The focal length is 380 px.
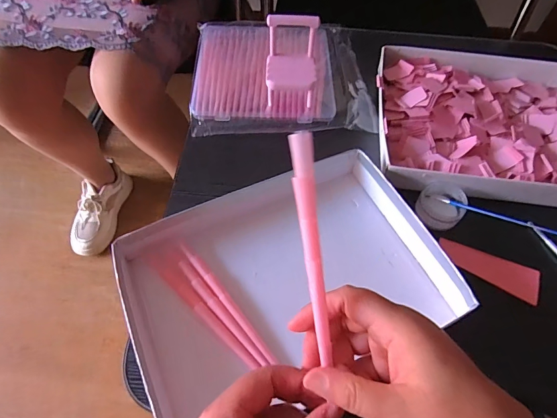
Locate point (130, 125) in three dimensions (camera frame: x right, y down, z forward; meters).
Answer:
(-0.245, -0.138, 0.625)

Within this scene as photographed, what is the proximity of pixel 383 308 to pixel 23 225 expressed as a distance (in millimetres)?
1112

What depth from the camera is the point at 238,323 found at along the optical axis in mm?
363

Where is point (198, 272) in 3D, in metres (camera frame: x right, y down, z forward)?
(-0.081, 0.064, 0.385)

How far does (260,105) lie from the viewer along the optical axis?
531mm

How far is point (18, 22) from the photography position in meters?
0.602

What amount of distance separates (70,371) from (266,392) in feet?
2.620

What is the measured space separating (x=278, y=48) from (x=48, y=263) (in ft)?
2.644

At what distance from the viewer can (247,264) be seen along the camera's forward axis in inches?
15.73

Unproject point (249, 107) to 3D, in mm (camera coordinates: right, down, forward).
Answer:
(-40, -144, 529)

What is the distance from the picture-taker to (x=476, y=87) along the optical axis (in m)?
0.522

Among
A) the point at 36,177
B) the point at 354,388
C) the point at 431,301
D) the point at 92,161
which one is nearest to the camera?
the point at 354,388

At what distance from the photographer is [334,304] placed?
0.255 metres

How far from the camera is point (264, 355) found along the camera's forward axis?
350 mm

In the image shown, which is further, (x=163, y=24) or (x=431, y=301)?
(x=163, y=24)

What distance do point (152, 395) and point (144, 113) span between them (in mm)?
465

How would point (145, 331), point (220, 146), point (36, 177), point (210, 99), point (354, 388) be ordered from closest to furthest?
point (354, 388)
point (145, 331)
point (220, 146)
point (210, 99)
point (36, 177)

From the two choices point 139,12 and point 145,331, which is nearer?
point 145,331

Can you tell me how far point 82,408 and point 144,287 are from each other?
635mm

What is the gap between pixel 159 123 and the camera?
2.155ft

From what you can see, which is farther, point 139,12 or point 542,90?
point 139,12

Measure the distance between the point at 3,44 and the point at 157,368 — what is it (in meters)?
0.563

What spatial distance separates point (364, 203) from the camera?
1.469 feet
